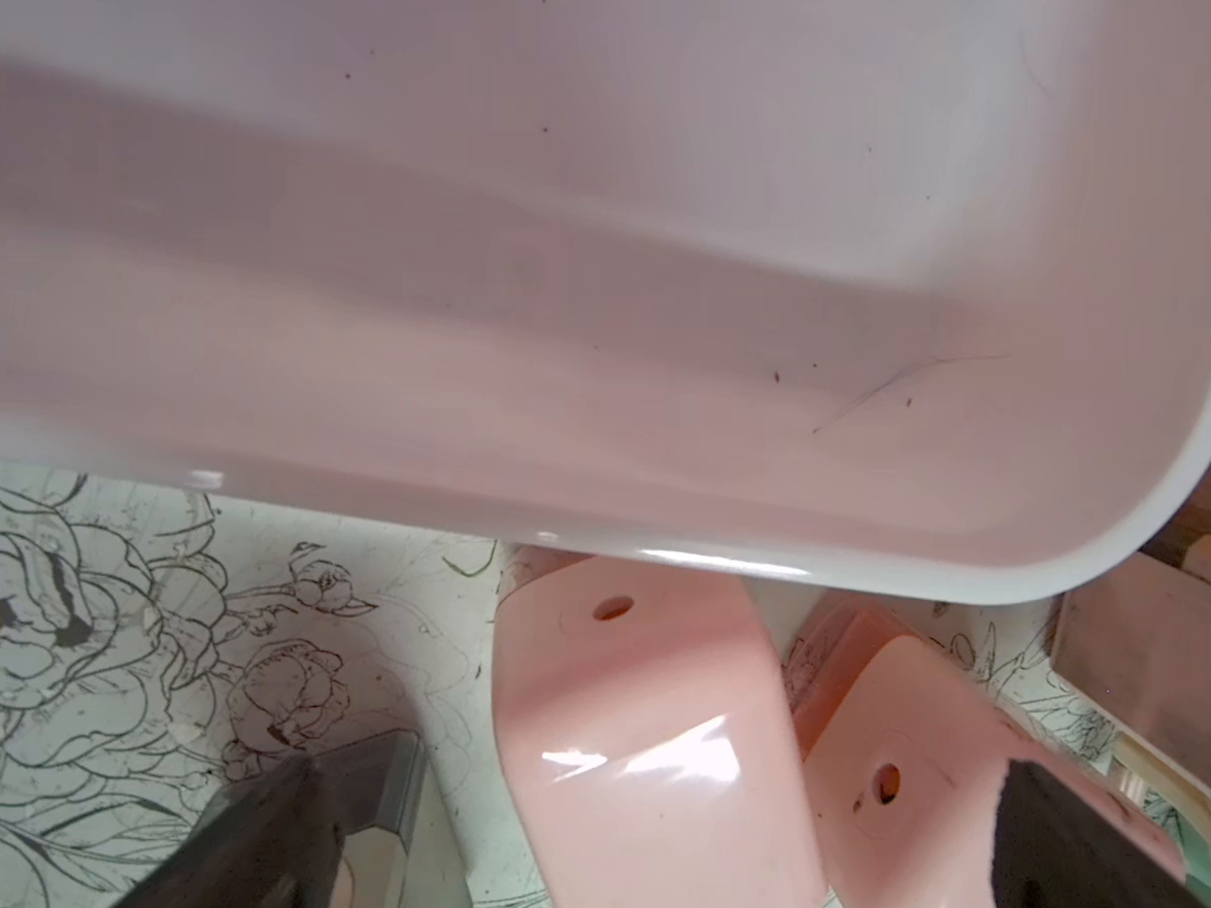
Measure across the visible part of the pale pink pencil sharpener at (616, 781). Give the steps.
Physical size ≈ 5.1 cm
Opposite edges: (515, 805), (794, 741)
Apparent size = √((794 - 515)² + (805 - 741)²) = 286 px
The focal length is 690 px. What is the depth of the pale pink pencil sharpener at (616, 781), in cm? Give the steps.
Distance from the camera = focal length × physical size / apparent size = 690 × 5.1 / 286 = 12.3 cm
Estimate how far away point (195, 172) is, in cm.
15.9
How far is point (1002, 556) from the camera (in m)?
0.141
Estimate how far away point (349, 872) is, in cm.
14.1
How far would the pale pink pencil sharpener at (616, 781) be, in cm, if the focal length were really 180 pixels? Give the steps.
Distance from the camera = focal length × physical size / apparent size = 180 × 5.1 / 286 = 3.2 cm
